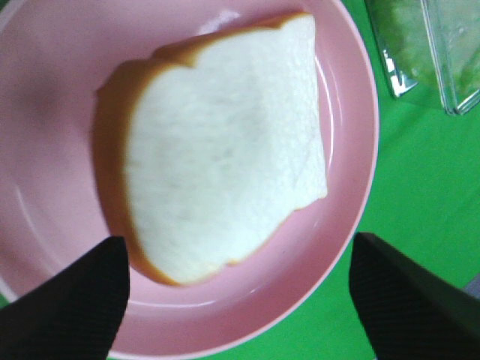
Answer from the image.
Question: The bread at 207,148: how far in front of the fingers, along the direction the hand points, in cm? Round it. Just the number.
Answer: 6

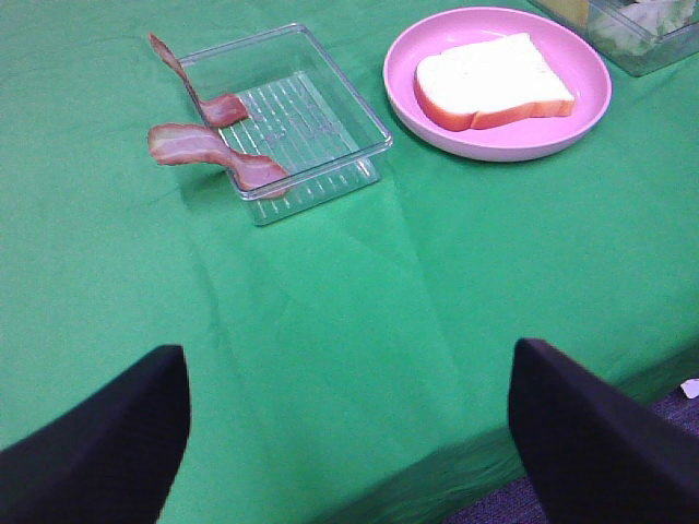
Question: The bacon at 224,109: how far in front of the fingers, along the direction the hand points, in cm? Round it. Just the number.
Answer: 43

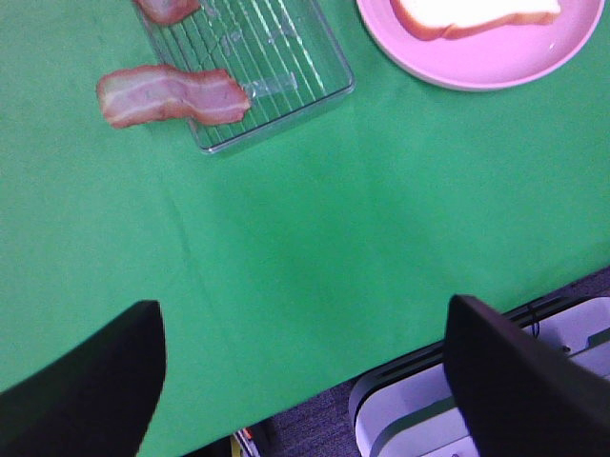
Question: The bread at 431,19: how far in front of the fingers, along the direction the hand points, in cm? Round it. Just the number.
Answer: 32

